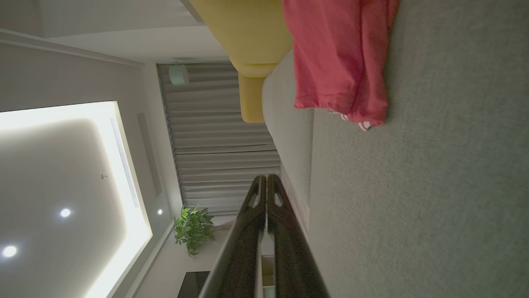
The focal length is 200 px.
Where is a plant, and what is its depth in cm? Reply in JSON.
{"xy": [193, 224], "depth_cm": 338.8}
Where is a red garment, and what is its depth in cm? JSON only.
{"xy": [339, 28], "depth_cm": 16.7}
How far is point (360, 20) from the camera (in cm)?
15.7
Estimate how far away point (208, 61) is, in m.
3.35
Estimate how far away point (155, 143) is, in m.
3.55
